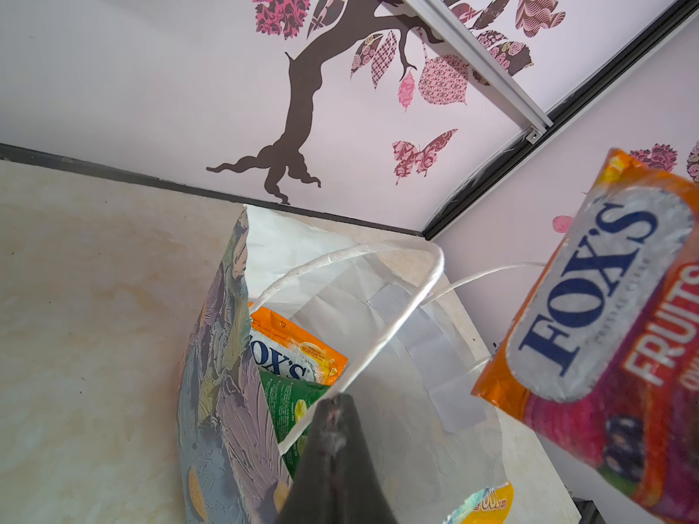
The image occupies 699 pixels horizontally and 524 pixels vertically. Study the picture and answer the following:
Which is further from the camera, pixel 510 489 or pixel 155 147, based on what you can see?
pixel 510 489

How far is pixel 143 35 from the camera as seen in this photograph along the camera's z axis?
0.349 metres

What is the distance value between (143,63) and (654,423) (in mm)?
555

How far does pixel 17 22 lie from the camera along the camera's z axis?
0.295 metres

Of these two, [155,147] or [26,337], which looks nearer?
[26,337]

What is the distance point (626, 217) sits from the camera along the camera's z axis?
0.122m

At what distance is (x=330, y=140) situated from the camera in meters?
0.601

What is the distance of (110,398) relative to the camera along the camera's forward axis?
29.8cm

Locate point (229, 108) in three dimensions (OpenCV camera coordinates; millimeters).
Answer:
(-200, -239, 465)

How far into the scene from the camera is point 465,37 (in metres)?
0.485

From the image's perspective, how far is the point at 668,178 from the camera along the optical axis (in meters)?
0.119

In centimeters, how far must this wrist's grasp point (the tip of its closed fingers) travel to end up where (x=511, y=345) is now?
8.8

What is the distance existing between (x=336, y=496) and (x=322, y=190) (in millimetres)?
672

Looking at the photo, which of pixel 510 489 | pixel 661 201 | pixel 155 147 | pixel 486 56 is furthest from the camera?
pixel 486 56

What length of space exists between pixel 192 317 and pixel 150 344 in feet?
0.189

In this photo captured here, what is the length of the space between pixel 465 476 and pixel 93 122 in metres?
0.589

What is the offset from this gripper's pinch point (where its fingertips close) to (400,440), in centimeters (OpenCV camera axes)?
(5.3, 11.0, 19.1)

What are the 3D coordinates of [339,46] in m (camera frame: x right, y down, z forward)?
(-0.017, -0.327, 0.460)

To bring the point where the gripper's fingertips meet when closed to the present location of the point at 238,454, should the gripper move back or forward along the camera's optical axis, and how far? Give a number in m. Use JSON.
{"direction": "forward", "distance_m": 0.057}

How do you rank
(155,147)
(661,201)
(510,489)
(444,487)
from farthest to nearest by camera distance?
(510,489), (155,147), (444,487), (661,201)

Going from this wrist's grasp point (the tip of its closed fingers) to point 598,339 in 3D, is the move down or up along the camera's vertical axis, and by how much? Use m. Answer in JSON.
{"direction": "up", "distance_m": 0.020}

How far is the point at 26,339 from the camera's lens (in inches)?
11.02

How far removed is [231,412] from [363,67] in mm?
533

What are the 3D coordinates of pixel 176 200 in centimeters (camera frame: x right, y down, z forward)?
(-29.4, -9.9, 47.6)

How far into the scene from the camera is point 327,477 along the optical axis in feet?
0.213

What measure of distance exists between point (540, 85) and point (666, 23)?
25.0cm
